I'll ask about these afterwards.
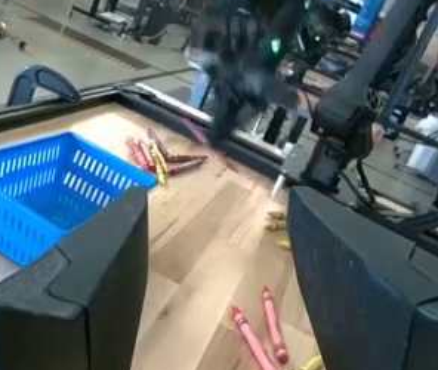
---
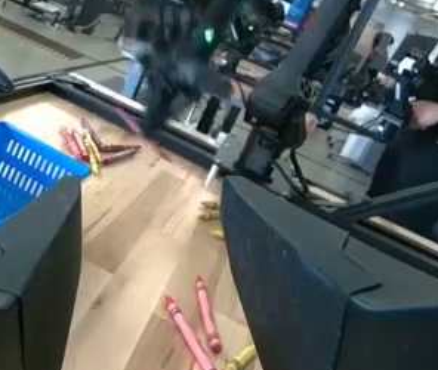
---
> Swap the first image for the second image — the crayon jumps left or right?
left
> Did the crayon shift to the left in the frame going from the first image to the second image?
yes
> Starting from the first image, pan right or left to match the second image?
right
